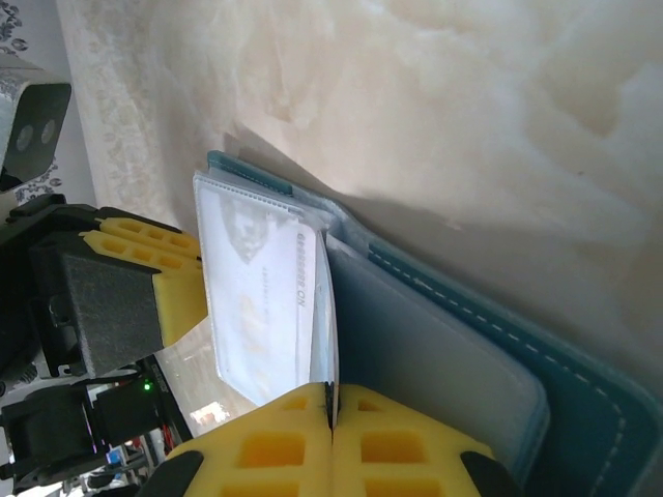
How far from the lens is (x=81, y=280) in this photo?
152 millimetres

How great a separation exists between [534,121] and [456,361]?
48 millimetres

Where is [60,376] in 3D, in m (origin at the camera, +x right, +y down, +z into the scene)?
(-0.118, 0.054, 0.176)

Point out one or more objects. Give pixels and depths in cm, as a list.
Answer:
- pale credit card (259,300): 14.3 cm

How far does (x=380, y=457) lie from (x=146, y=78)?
0.244 meters

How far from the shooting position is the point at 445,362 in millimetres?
86

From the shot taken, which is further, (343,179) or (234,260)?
(234,260)

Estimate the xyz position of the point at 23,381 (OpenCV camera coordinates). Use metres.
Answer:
(-0.130, 0.054, 0.170)

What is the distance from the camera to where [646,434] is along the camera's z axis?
0.061 meters

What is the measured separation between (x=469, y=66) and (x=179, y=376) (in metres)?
0.377

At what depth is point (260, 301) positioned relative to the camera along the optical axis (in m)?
0.142

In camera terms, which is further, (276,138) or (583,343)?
(276,138)

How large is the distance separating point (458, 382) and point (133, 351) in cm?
14.2

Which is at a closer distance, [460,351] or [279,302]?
[460,351]

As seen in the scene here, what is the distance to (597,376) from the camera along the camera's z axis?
66 mm

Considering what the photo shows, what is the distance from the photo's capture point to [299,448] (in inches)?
2.67

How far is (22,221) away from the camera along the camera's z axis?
0.558 ft

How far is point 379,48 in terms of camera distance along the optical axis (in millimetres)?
88
